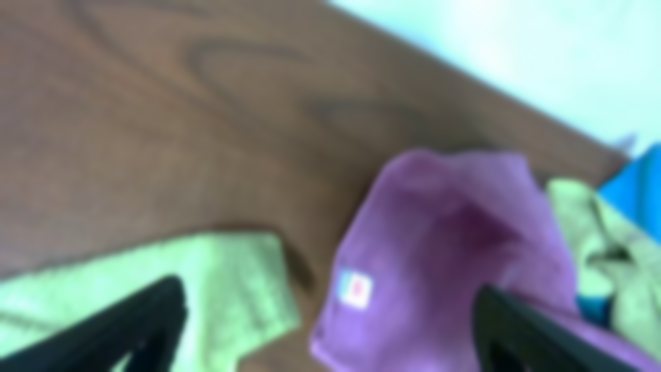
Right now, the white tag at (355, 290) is 15 centimetres from the gripper tips.
